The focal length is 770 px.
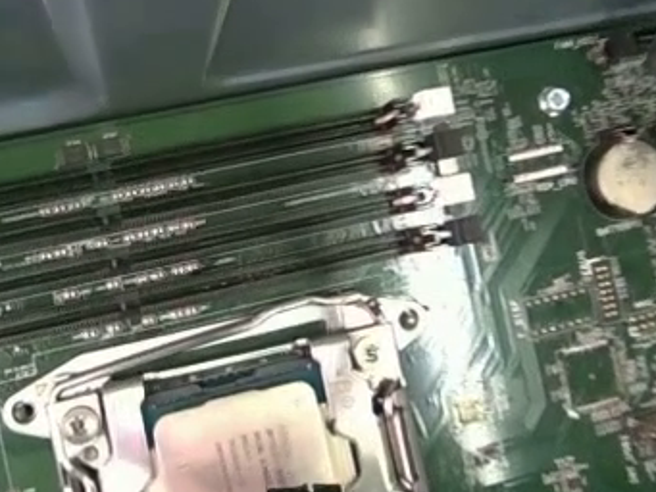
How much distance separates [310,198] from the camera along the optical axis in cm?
18.6

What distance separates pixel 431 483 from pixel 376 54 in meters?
0.11

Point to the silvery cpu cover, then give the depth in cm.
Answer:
(85,433), 16.9 cm

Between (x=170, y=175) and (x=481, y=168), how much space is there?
7.9cm

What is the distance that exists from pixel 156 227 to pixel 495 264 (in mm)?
86

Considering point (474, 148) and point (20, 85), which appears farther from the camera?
point (474, 148)

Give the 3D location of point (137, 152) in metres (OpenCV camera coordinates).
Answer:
(-0.045, -0.022, 0.177)

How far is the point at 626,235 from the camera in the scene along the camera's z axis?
209 millimetres

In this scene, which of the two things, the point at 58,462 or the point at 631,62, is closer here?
the point at 58,462

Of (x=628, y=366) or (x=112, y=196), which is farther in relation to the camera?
(x=628, y=366)

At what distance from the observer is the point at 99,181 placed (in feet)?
0.57

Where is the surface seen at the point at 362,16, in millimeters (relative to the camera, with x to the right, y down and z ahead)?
(7, -45, 150)

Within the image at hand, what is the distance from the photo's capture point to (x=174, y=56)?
146mm

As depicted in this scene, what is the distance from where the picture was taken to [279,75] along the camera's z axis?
0.594 feet

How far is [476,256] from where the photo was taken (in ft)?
0.65

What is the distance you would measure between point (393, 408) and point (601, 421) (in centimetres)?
5.9

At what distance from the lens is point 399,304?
0.630 feet

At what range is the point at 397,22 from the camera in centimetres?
16.0
